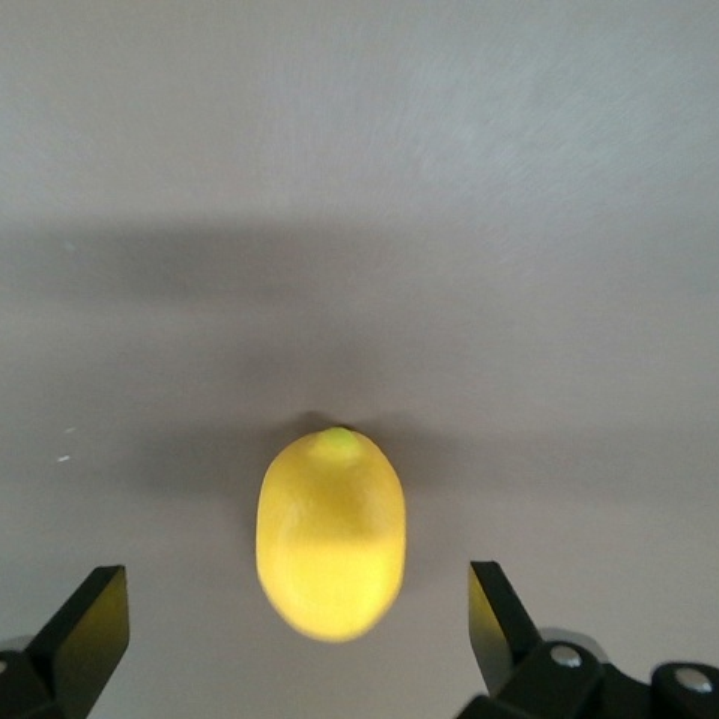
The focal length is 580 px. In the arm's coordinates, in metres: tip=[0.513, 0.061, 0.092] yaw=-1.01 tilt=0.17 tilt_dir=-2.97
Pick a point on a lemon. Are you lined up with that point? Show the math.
Lemon: pixel (330, 517)
Going straight down, the gripper lands at: (313, 491)
Error right in the image: about 0.005 m
Error up in the image: about -0.008 m
Image right, in the arm's axes = (cos(yaw), sin(yaw)) = (cos(-1.01), sin(-1.01)) = (0.532, -0.847)
Image up, in the arm's axes = (-sin(yaw), cos(yaw)) = (0.847, 0.532)
Move = error right * image right + error up * image up = 0.005 * (0.532, -0.847) + (-0.008) * (0.847, 0.532) = (-0.004, -0.008) m
New position = tip + move = (0.513, 0.061) + (-0.004, -0.008) = (0.509, 0.053) m
Distance to move = sqrt((-0.004)^2 + (-0.008)^2) = 0.009 m
Lined up (within 0.02 m)? 0.009 < 0.02, so yes
